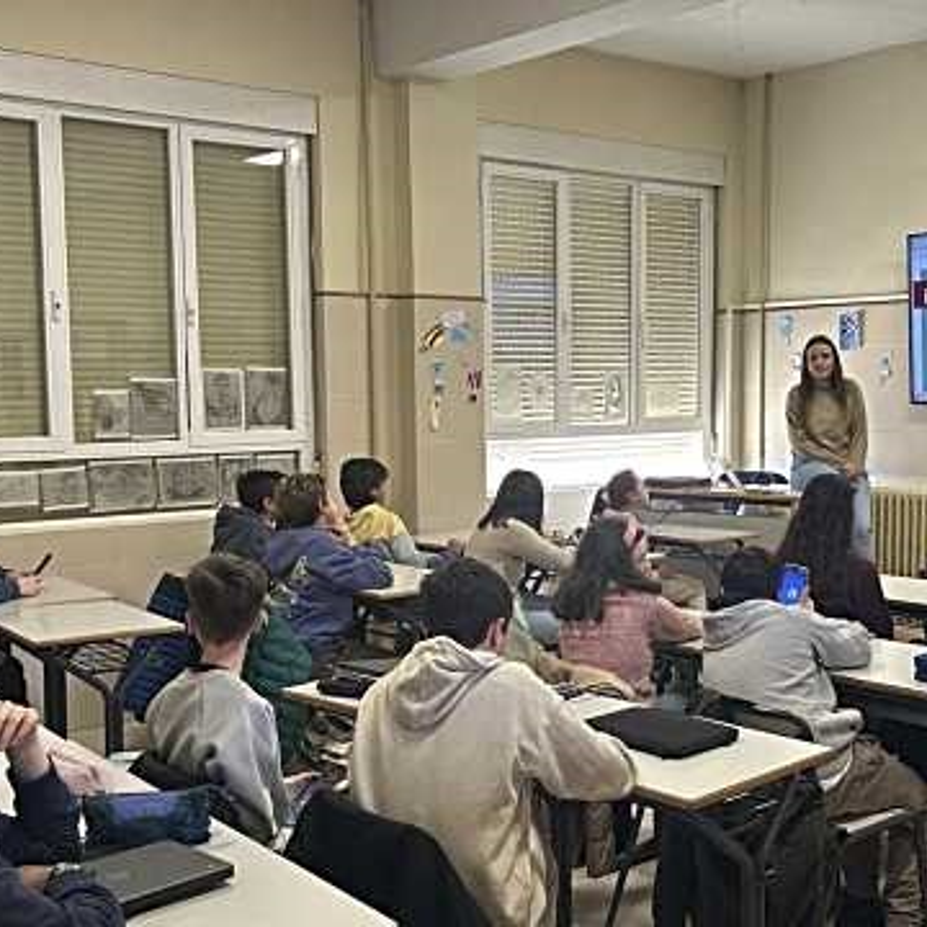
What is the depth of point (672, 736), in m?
2.705
